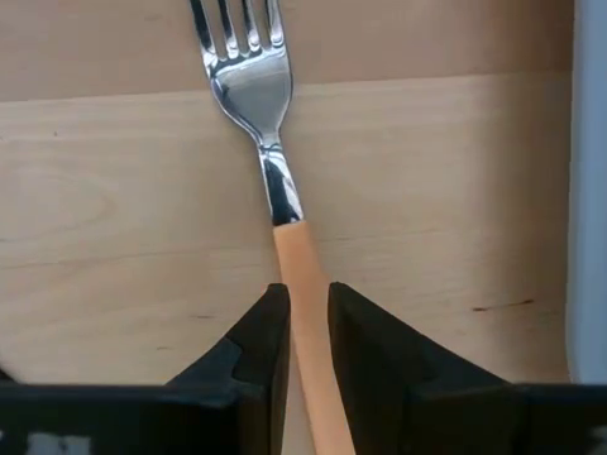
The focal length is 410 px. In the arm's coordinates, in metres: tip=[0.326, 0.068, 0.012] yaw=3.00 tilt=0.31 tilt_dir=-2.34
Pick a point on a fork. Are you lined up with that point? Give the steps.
Fork: pixel (280, 190)
Going straight down, the gripper lands at: (279, 281)
Offset right in the image: about -0.001 m
Offset up in the image: about 0.030 m
Image right, in the arm's axes = (cos(yaw), sin(yaw)) = (cos(3.00), sin(3.00)) = (-0.990, 0.141)
Image up, in the arm's axes = (-sin(yaw), cos(yaw)) = (-0.141, -0.990)
Move = offset right * image right + offset up * image up = -0.001 * (-0.990, 0.141) + 0.030 * (-0.141, -0.990) = (-0.003, -0.030) m
New position = tip + move = (0.326, 0.068) + (-0.003, -0.030) = (0.323, 0.038) m
Length of the move = sqrt((-0.003)^2 + (-0.030)^2) = 0.030 m
Lined up (within 0.02 m)? 0.030 >= 0.02, so no
